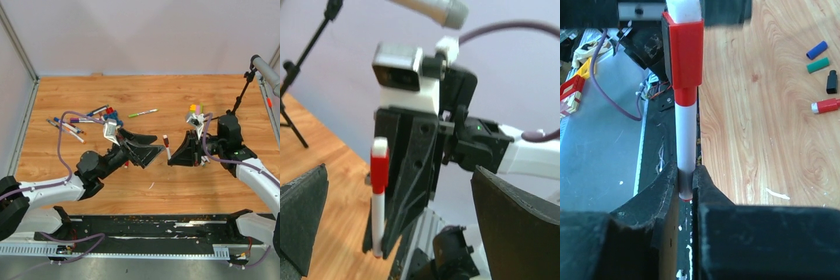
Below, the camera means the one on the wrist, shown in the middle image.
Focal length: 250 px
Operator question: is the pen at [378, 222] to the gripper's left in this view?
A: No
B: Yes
B
